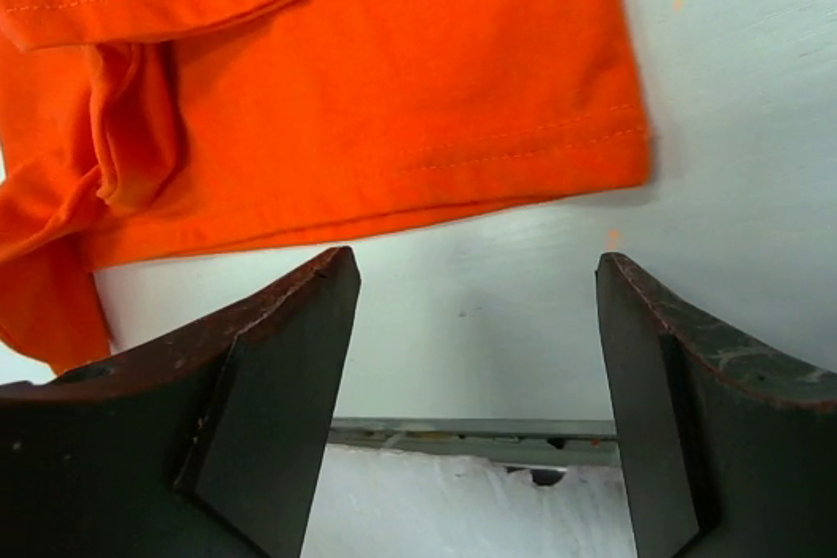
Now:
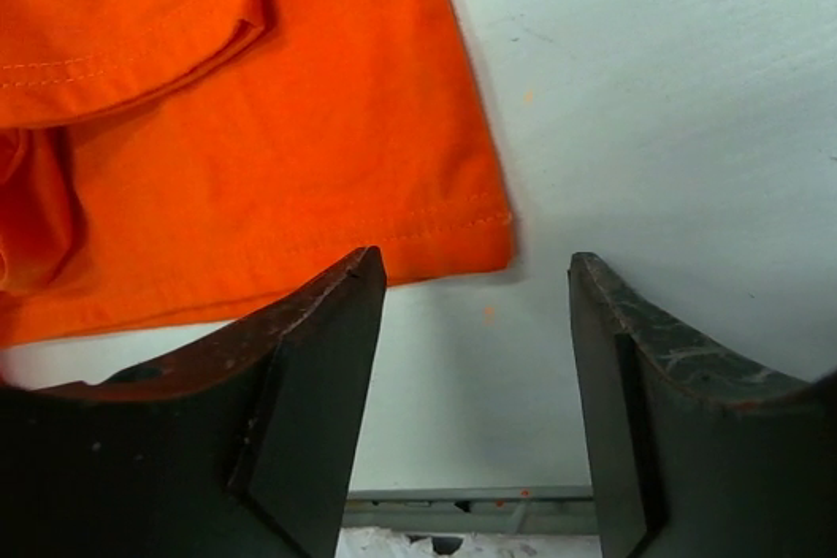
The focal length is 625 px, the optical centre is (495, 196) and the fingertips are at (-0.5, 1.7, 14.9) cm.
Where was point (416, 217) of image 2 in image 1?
[544, 132]
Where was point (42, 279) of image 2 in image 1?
[145, 199]
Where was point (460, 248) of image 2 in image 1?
[594, 163]
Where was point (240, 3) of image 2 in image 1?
out of view
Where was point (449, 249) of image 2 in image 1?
[581, 165]
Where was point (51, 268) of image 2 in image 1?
[154, 188]
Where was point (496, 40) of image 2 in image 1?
out of view
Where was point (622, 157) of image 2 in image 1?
[783, 65]
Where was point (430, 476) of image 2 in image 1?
[528, 407]
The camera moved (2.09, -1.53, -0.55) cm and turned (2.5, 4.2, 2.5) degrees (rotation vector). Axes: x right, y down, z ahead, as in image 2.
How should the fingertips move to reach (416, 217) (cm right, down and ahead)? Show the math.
Same point in image 1: (544, 132)
Lens distortion: small
With the camera's turn undone = (544, 132) rotated by (-2.5, -4.2, -2.5) degrees = (496, 159)
Disparity in x = 496 - 416 = 80 px
Pixels from centre = 496 - 495 = 1 px
Depth = (focal length · move right - pixels from centre · move ahead) / disparity = (625 · 2.09 - 1 · (-0.55)) / 80 = (1306.25 - (-0.55)) / 80 = 1306.8 / 80 = 16.3 cm
Right of the camera = (x - centre x) · depth / focal length = (416 - 495) · 16.3 / 625 = -2.1 cm
Down from the camera = (y - centre y) · depth / focal length = (217 - 196) · 16.3 / 625 = 0.5 cm
Offset = (right, down, depth) - fingertips = (-2.1, 0.5, 16.3) - (-0.5, 1.7, 14.9) = (-1.6, -1.2, 1.4) cm
Between the fingers? no
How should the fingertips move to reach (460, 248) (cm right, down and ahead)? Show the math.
Same point in image 1: (594, 163)
Lens distortion: small
With the camera's turn undone = (594, 163) rotated by (-2.5, -4.2, -2.5) degrees = (546, 187)
Disparity in x = 546 - 460 = 86 px
Pixels from centre = 546 - 495 = 51 px
Depth = (focal length · move right - pixels from centre · move ahead) / disparity = (625 · 2.09 - 51 · (-0.55)) / 86 = (1306.25 - (-28.05)) / 86 = 1334.3 / 86 = 15.5 cm
Right of the camera = (x - centre x) · depth / focal length = (460 - 495) · 15.5 / 625 = -0.9 cm
Down from the camera = (y - centre y) · depth / focal length = (248 - 196) · 15.5 / 625 = 1.3 cm
Offset = (right, down, depth) - fingertips = (-0.9, 1.3, 15.5) - (-0.5, 1.7, 14.9) = (-0.4, -0.4, 0.6) cm
Between the fingers? maybe
